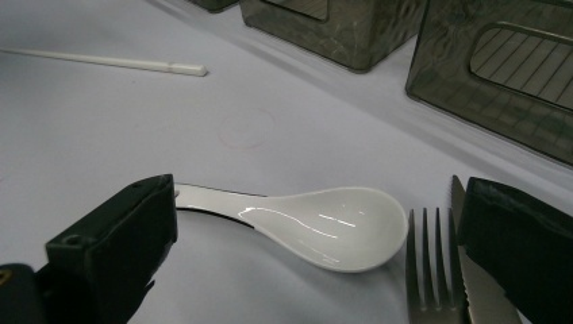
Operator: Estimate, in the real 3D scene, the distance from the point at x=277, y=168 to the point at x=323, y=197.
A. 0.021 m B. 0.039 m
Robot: B. 0.039 m
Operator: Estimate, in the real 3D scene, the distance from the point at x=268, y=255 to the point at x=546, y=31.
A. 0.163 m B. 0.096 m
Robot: A. 0.163 m
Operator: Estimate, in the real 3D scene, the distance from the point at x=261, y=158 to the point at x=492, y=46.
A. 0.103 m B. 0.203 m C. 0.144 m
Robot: B. 0.203 m
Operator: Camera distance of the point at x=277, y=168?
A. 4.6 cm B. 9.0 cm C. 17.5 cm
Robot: C. 17.5 cm
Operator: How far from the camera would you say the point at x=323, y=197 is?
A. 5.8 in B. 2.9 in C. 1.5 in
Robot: A. 5.8 in
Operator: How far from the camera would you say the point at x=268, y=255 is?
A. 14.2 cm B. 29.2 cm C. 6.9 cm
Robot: A. 14.2 cm
